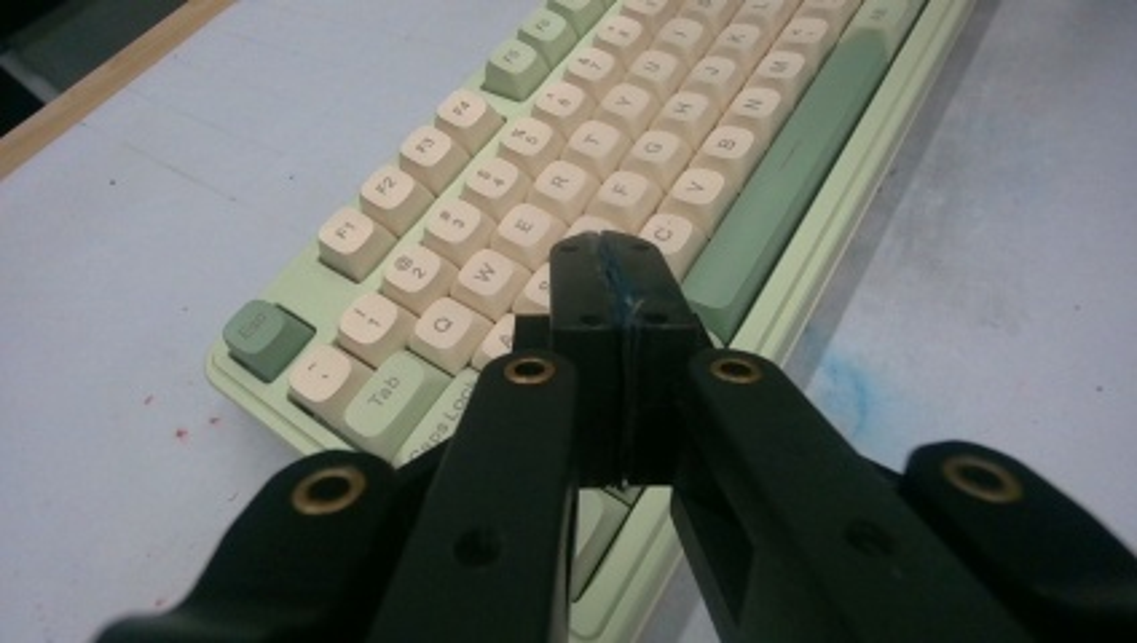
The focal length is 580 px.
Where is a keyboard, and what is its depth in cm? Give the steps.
Position in the image: (687, 124)
Edge pixels: (263, 290), (912, 112)
Span in pixels = √((912 − 263)² + (290 − 112)²) = 673 px
Actual span ≈ 20.9 cm
Depth = focal length × actual span / span in pixels = 580 × 20.9 / 673 = 18.0 cm
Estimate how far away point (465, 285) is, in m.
0.161
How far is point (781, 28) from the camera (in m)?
0.200
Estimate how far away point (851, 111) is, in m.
0.173
